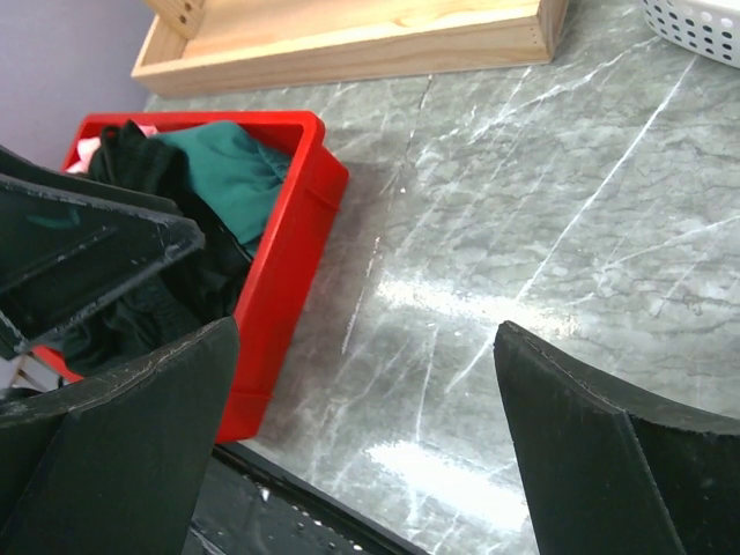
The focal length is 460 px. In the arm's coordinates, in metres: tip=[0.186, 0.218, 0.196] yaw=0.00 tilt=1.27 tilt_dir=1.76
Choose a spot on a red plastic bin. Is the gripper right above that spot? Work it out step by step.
Red plastic bin: pixel (306, 207)
Spot straight below the gripper: (523, 386)
Offset right in the picture ≈ -0.148 m
Offset up in the picture ≈ 0.147 m
Picture right, in the arm's axes = (cos(yaw), sin(yaw)) = (cos(0.00), sin(0.00)) = (1.000, 0.000)
Picture up, in the arm's axes = (-sin(yaw), cos(yaw)) = (0.000, 1.000)
Move = offset right × picture right + offset up × picture up = -0.148 × (1.000, 0.000) + 0.147 × (0.000, 1.000) = (-0.148, 0.147) m
Target = tip + move = (0.186, 0.218) + (-0.148, 0.147) = (0.038, 0.365) m
Length of the move = √((-0.148)² + 0.147²) = 0.209 m
Lined up (within 0.02 m)? 0.209 ≥ 0.02, so no
